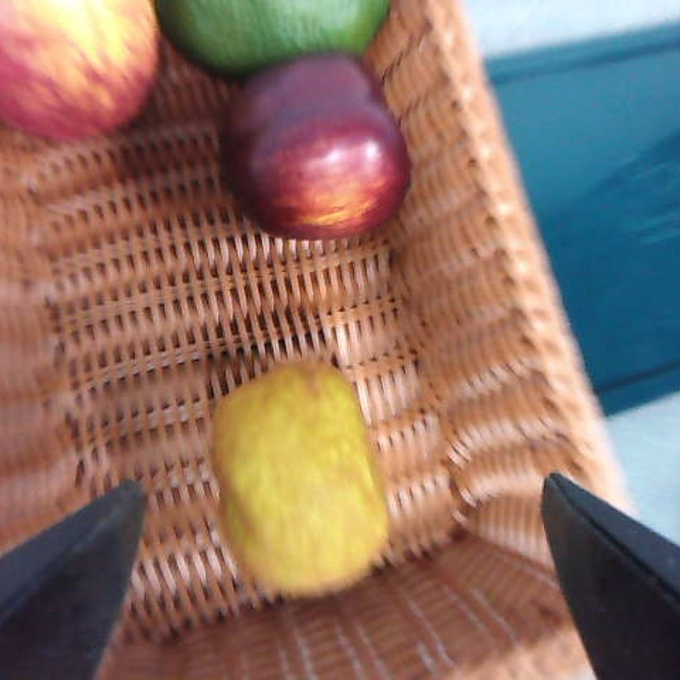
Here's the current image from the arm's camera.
Would the tool's pointing direction hit within 3 cm of the dark red apple @ (318, 146)? -> No.
Would the tool's pointing direction hit within 5 cm of the red-yellow apple @ (38, 58)? -> No.
Teleop check: in the wrist view, should I jog up or down to line up with the green fruit @ (271, 26), and how far? Use a full sentence. -> In tool coordinates, the vertical delta from the gripper's pointing axis to the green fruit @ (271, 26) is 9.4 cm up.
State the distance between the gripper fingertips and the yellowish-brown fruit @ (299, 480). Use a full sentence. -> Distance from the claw tips to the yellowish-brown fruit @ (299, 480) is estimated at 6.6 cm.
